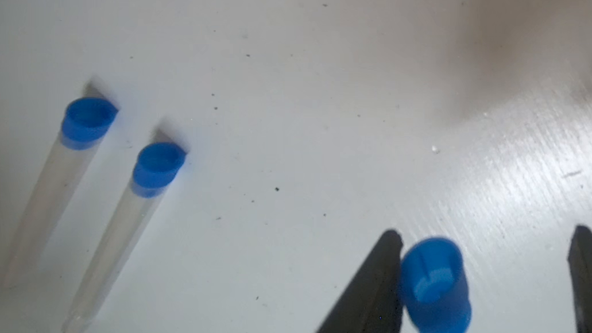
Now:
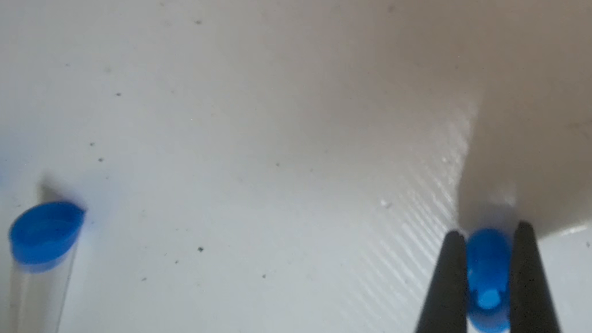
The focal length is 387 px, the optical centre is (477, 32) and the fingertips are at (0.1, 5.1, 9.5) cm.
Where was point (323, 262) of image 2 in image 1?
[378, 199]
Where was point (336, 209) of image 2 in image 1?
[396, 153]
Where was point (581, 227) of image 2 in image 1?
[576, 175]
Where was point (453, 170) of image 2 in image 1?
[491, 123]
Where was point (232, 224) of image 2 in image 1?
[310, 166]
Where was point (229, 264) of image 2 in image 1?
[300, 202]
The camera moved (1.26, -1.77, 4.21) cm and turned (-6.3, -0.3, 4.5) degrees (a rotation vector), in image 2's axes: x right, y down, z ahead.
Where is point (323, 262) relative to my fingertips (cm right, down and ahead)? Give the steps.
Match in image 1: (378, 199)
Lens distortion: small
Without the rotation = (378, 199) rotated by (6.3, 0.3, -4.5) degrees = (395, 157)
Shift in y = 157 - 262 = -105 px
Pixels from centre = 157 - 32 = 125 px
Depth = (focal length · move down - pixels from centre · move ahead) / shift = (387 · (-1.77) - 125 · 4.21) / (-105) = (-684.99 - 526.25) / (-105) = -1211.24 / (-105) = 11.5 cm
Right of the camera ≈ -4.6 cm
Down from the camera ≈ 6.4 cm
Offset = (right, down, depth) - fingertips = (-4.6, 6.4, 11.5) - (0.1, 5.1, 9.5) = (-4.7, 1.3, 2.0) cm
Would closing now pinch that exact spot? no
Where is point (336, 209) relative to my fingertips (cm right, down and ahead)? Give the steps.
Match in image 1: (396, 153)
Lens distortion: small
Without the rotation = (396, 153) rotated by (6.3, 0.3, -4.5) degrees = (408, 113)
Shift in y = 113 - 209 = -96 px
Pixels from centre = 113 - 32 = 81 px
Depth = (focal length · move down - pixels from centre · move ahead) / shift = (387 · (-1.77) - 81 · 4.21) / (-96) = (-684.99 - 341.01) / (-96) = -1026 / (-96) = 10.7 cm
Right of the camera ≈ -3.9 cm
Down from the camera ≈ 4.6 cm
Offset = (right, down, depth) - fingertips = (-3.9, 4.6, 10.7) - (0.1, 5.1, 9.5) = (-4.0, -0.5, 1.2) cm
Would closing now pinch that exact spot? maybe
